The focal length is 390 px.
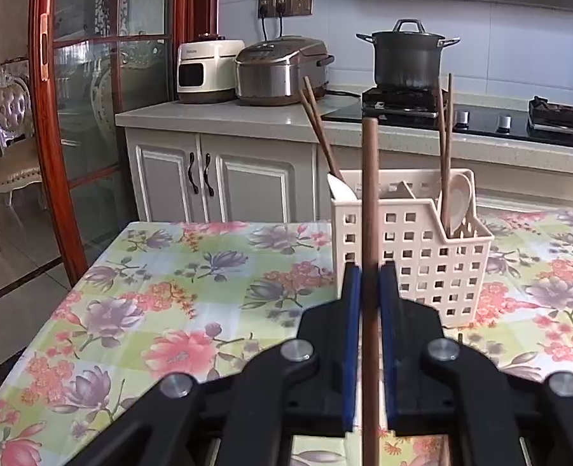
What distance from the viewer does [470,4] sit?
1042mm

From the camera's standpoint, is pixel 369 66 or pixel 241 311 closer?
pixel 241 311

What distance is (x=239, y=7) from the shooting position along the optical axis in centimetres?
149.7

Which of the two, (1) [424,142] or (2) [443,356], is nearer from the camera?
(2) [443,356]

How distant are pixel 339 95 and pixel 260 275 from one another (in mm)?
1002

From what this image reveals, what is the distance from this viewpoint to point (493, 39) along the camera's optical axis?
3.469 feet

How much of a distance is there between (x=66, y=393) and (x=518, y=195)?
2.776 ft

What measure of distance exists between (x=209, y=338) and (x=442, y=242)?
0.816 feet

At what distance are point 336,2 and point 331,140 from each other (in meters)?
0.77

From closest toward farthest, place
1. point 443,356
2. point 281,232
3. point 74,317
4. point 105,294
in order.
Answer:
1. point 443,356
2. point 74,317
3. point 105,294
4. point 281,232

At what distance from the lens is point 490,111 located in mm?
979

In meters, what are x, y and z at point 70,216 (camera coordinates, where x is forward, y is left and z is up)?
(1.288, 0.800, 0.032)

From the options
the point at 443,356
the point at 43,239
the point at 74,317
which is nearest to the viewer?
the point at 443,356

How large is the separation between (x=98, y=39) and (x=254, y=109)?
2.404 ft

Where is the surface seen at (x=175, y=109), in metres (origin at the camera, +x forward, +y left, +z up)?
(1.269, 0.396, 0.404)

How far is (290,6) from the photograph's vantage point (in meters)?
1.38

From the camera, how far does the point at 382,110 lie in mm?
993

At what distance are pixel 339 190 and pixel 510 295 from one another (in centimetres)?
26.3

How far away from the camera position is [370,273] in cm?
12.4

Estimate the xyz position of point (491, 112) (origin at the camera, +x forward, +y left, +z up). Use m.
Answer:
(0.952, -0.567, 0.331)

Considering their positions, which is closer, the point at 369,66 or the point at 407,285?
the point at 407,285

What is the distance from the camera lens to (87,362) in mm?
353

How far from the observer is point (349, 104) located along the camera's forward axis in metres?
1.12
